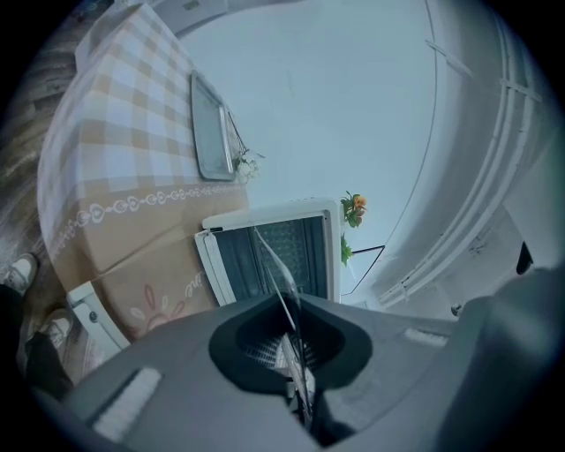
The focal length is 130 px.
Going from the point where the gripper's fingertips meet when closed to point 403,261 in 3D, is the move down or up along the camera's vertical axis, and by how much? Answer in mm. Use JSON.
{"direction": "down", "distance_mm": 544}

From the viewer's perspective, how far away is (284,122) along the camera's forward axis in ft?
2.001

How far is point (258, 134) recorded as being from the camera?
2.124ft

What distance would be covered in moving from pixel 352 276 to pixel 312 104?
4.767ft

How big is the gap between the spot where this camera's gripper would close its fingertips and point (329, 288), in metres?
0.186

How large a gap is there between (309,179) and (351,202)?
55.1 cm

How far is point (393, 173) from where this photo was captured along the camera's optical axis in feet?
2.561

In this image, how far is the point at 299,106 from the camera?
552 mm

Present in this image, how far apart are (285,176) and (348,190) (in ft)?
1.525

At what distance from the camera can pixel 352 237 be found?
48.96 inches

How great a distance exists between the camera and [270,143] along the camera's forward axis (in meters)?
0.685

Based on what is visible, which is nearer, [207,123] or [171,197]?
[171,197]

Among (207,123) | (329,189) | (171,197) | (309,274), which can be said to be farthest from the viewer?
(329,189)

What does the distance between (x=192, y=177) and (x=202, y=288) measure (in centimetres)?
22.9

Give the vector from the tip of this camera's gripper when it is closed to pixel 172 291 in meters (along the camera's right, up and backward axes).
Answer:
(-0.173, -0.044, -0.043)

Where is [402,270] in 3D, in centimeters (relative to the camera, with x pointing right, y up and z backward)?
(229.2, -84.7, -200.4)

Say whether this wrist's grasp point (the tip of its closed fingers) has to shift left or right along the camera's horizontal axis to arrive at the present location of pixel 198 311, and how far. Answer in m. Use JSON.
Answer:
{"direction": "left", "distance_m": 0.161}

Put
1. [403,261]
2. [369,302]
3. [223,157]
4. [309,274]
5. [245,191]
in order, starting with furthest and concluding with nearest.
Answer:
[369,302] > [403,261] > [245,191] > [309,274] > [223,157]

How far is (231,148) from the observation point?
476 mm

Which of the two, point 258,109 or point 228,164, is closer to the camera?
point 228,164

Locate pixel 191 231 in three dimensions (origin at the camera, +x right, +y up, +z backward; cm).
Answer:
(-17.6, -0.9, -22.5)

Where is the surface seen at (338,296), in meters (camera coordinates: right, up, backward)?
(0.117, -0.148, -0.254)

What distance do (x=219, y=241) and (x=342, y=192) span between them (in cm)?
89.6

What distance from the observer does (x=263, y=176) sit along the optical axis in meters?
0.820

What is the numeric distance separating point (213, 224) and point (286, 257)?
1.092 feet

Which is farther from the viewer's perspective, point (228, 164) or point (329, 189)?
point (329, 189)

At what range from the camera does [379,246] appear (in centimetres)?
94.2
